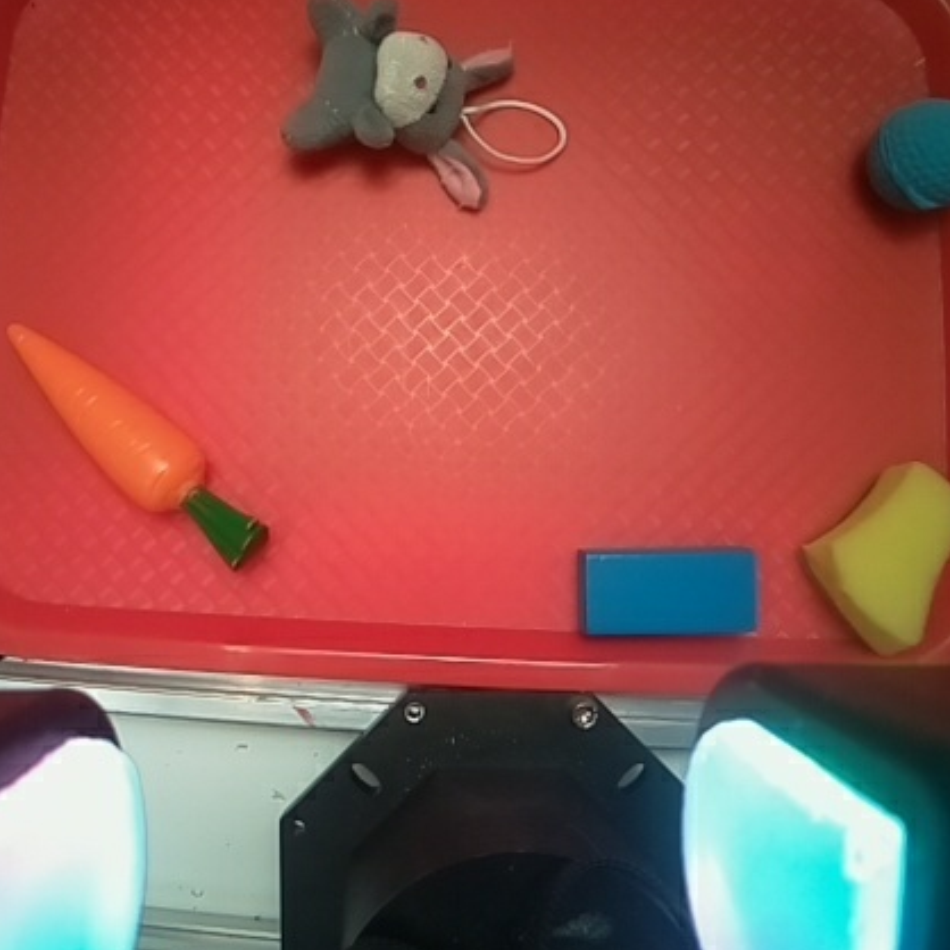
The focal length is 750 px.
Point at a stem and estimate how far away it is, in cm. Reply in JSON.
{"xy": [228, 526], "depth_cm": 26.8}
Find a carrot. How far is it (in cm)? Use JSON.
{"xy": [114, 426], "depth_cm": 27.1}
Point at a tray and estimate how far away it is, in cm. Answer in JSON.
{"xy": [448, 364], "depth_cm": 28.8}
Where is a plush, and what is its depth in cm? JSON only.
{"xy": [380, 87], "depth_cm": 26.3}
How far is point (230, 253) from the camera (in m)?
0.29
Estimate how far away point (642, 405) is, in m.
0.28
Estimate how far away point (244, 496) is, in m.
0.29
